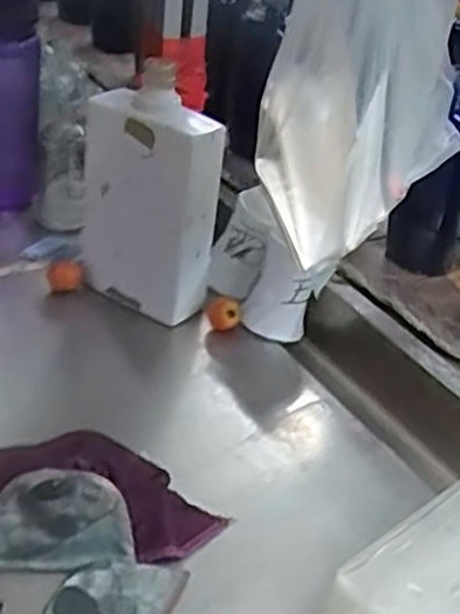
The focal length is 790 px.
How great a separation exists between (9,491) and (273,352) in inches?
10.45

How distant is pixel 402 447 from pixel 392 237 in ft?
0.727

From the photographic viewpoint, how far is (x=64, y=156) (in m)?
0.771

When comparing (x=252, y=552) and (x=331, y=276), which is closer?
(x=252, y=552)

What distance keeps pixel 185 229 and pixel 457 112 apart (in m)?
0.256

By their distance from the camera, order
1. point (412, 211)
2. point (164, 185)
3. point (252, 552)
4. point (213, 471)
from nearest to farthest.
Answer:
point (252, 552)
point (213, 471)
point (164, 185)
point (412, 211)

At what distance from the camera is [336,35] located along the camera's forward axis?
1.411 ft

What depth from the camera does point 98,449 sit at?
20.48 inches

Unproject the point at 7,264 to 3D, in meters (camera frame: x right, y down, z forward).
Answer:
(-0.195, -0.039, 0.725)

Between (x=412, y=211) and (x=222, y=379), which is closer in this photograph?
(x=222, y=379)

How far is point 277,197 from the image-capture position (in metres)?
0.480

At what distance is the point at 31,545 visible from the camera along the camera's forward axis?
464mm

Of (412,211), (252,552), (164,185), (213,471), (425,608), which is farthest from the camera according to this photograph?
(412,211)

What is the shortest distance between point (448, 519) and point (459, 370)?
0.557ft

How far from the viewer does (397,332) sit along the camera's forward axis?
2.098 ft

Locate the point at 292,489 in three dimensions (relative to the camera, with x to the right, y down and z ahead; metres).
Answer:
(0.042, 0.120, 0.534)

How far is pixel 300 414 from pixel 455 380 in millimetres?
121

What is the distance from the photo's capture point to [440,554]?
1.436 feet

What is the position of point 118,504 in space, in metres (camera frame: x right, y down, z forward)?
(-0.062, 0.113, 0.475)

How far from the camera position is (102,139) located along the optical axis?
635 mm

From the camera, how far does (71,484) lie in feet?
1.565

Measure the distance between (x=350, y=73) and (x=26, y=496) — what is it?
0.995ft

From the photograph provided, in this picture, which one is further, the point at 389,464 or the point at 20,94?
the point at 20,94
